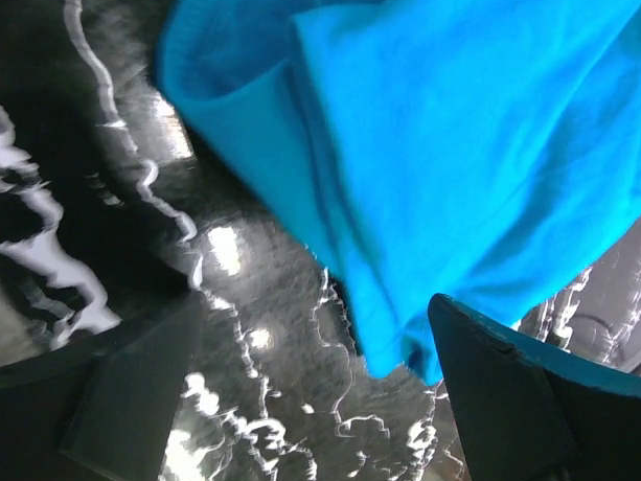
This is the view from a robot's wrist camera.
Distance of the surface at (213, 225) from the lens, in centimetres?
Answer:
14.3 cm.
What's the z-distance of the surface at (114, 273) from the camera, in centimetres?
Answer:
13.2 cm.
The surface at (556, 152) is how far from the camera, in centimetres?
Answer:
19.2 cm.
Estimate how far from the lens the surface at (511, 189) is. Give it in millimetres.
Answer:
187 mm.
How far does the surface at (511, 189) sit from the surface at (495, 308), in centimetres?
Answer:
6.4 cm.
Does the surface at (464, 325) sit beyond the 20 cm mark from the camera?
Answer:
No.
